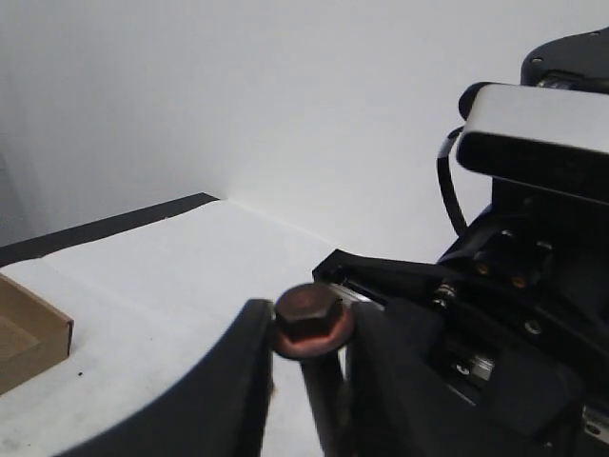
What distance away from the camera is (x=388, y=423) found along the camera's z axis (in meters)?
0.073

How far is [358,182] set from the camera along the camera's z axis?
76.6cm

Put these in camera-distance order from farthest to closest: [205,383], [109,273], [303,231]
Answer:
[303,231] → [109,273] → [205,383]

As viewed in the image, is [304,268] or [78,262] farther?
[304,268]

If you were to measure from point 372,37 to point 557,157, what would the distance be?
575 mm

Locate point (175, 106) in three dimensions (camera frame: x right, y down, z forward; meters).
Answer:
(-0.245, -0.193, 0.891)

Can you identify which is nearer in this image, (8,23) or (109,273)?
(109,273)

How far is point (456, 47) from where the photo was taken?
2.073 feet

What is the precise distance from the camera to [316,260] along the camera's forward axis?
0.755 m

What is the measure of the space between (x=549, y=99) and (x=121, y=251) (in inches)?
24.26

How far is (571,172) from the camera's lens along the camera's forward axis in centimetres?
15.2

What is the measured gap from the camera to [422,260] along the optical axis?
2.434 ft

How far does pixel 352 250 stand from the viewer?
2.637 ft

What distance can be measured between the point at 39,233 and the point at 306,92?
2.931ft

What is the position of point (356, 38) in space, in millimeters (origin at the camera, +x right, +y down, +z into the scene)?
(75, -248, 690)

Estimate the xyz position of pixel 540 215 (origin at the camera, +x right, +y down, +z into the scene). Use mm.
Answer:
(96, 3, 193)

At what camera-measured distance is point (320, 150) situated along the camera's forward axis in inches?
30.84

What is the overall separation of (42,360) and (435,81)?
1.877 feet

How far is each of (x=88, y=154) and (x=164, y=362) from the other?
2.391 ft

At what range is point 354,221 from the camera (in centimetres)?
78.9

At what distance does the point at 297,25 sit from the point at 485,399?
2.209 ft

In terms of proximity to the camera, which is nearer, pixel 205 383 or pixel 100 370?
pixel 205 383

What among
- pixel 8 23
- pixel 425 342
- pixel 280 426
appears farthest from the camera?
pixel 8 23
